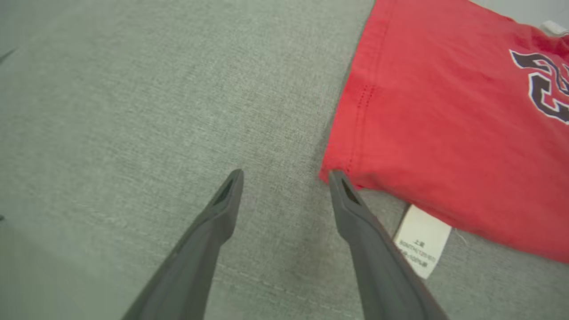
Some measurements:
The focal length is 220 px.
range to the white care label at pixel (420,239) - 0.11 m.
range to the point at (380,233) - 0.07 m.
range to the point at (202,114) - 0.12 m.
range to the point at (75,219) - 0.10 m.
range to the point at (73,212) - 0.11 m.
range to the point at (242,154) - 0.12 m.
